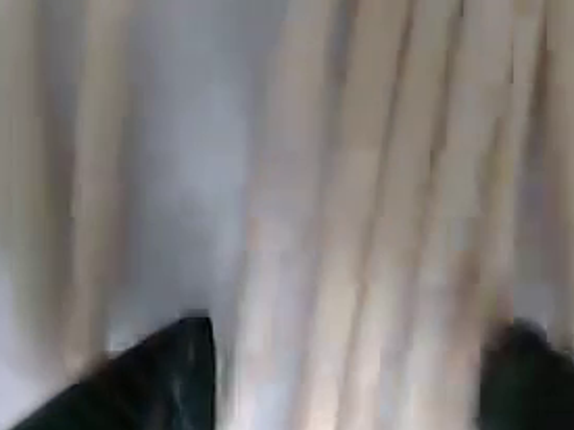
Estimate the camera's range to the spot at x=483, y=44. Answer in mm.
123 mm
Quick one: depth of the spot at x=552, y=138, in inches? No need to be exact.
5 in
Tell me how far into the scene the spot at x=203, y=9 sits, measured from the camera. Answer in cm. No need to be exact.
12 cm
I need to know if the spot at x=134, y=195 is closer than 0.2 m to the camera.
yep
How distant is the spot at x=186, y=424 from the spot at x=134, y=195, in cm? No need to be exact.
3 cm
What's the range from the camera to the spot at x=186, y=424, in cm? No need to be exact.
12 cm
